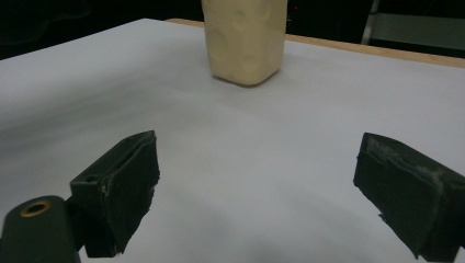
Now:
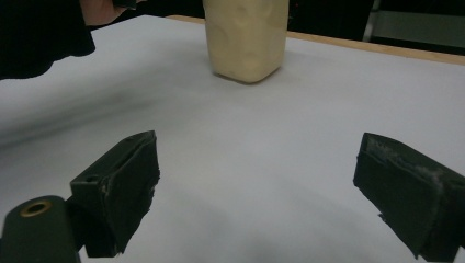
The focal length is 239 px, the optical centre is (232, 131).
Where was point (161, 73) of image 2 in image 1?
[161, 77]
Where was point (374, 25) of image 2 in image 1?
[373, 28]
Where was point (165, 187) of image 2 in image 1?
[164, 188]
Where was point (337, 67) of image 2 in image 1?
[335, 69]
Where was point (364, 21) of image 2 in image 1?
[363, 23]
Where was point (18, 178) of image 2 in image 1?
[18, 180]
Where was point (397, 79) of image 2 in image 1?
[395, 81]
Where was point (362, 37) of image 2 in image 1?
[361, 40]
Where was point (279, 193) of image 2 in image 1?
[277, 195]
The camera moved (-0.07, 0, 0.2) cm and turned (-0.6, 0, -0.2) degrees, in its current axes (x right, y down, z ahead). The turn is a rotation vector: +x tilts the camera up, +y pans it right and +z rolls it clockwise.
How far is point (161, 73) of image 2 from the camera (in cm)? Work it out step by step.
Same point in image 1: (161, 77)
Lens distortion: small
Corrected for the turn = (161, 77) rotated by (0.6, 0, 0.2) degrees = (161, 74)
Parallax in y = 74 − 73 = 1 px, too small to triangulate
Estimated depth ≈ 34.4 cm
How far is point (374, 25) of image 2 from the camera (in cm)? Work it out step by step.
Same point in image 1: (373, 28)
Lens distortion: small
Corrected for the turn = (373, 28) rotated by (0.6, 0, 0.2) degrees = (374, 26)
Parallax in y = 26 − 25 = 1 px, too small to triangulate
Estimated depth ≈ 144.2 cm
